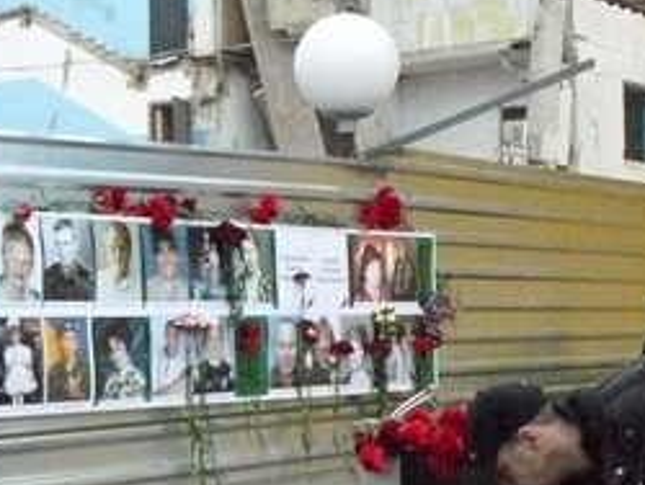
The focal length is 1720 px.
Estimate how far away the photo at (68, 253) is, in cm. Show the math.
Edge pixels: (67, 215), (69, 303)
True size ≈ 26.2 cm
Apparent size = √((69 - 67)² + (303 - 215)²) = 88 px
Distance from the camera = focal length · true size / apparent size = 1720 · 26.2 / 88 = 512.1 cm
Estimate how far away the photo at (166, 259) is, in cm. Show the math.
Edge pixels: (164, 230), (168, 304)
True size ≈ 23.4 cm
Apparent size = √((168 - 164)² + (304 - 230)²) = 74 px
Distance from the camera = focal length · true size / apparent size = 1720 · 23.4 / 74 = 543.9 cm
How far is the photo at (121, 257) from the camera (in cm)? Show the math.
Edge pixels: (116, 219), (119, 306)
True size ≈ 27.0 cm
Apparent size = √((119 - 116)² + (306 - 219)²) = 87 px
Distance from the camera = focal length · true size / apparent size = 1720 · 27.0 / 87 = 533.8 cm
